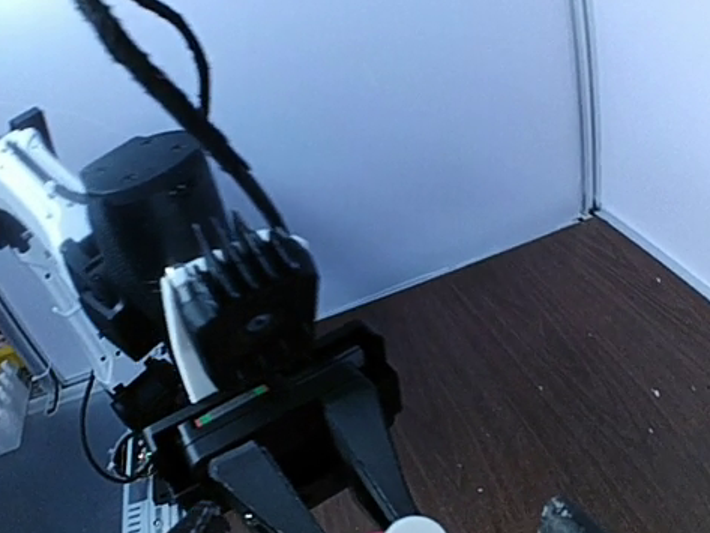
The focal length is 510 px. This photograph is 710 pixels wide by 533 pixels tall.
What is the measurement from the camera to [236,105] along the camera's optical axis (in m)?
0.644

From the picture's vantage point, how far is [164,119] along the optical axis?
62.4cm

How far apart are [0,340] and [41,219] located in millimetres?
656

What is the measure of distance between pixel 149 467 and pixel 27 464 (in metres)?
0.242

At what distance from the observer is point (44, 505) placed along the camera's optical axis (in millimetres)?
570

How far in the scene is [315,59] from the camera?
25.26 inches

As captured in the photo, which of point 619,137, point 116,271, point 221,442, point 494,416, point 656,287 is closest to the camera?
point 221,442

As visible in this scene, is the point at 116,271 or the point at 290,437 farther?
the point at 116,271

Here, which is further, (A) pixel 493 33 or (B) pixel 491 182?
(B) pixel 491 182

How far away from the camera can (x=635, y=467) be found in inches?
17.53

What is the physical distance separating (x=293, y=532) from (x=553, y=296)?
2.050 feet

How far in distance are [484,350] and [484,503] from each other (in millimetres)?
222

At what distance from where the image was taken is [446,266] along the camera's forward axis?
87.2cm

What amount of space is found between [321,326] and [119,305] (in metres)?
0.523

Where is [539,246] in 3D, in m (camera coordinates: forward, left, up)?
(0.790, -0.299, 0.031)

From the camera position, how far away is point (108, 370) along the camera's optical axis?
0.501 m

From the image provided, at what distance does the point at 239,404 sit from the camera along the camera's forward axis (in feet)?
0.575

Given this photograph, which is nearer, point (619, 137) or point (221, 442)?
point (221, 442)

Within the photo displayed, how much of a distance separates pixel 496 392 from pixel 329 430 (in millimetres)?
456

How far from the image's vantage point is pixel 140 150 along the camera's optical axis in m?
0.216

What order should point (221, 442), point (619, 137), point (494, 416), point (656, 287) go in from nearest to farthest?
1. point (221, 442)
2. point (494, 416)
3. point (656, 287)
4. point (619, 137)

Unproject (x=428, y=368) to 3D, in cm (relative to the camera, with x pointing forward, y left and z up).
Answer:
(64.4, -9.4, -13.2)

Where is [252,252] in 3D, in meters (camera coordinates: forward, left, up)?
(0.119, 0.024, 0.003)
